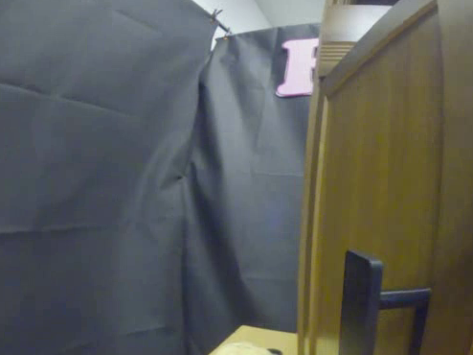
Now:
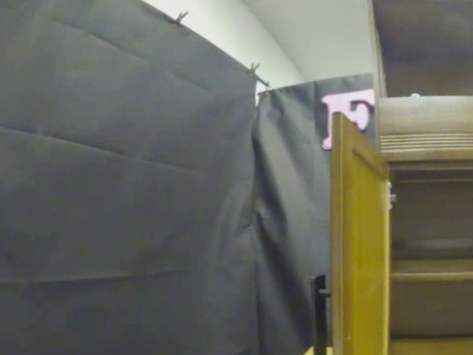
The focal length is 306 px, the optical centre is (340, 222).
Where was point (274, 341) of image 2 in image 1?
[201, 315]
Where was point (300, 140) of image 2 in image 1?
[251, 86]
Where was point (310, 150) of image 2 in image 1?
[261, 96]
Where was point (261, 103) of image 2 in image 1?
[217, 47]
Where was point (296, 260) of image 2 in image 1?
[230, 220]
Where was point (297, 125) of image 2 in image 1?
[251, 70]
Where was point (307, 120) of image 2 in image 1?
[264, 65]
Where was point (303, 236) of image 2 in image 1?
[238, 193]
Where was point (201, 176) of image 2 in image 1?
[131, 119]
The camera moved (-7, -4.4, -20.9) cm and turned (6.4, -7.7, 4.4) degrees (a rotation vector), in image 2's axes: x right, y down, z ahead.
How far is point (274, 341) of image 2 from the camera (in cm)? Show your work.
Same point in image 1: (201, 315)
Lens distortion: too large to triangulate
Depth ≈ 134.1 cm
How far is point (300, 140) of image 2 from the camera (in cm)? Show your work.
Same point in image 1: (251, 86)
Lens distortion: too large to triangulate
Depth ≈ 147.1 cm
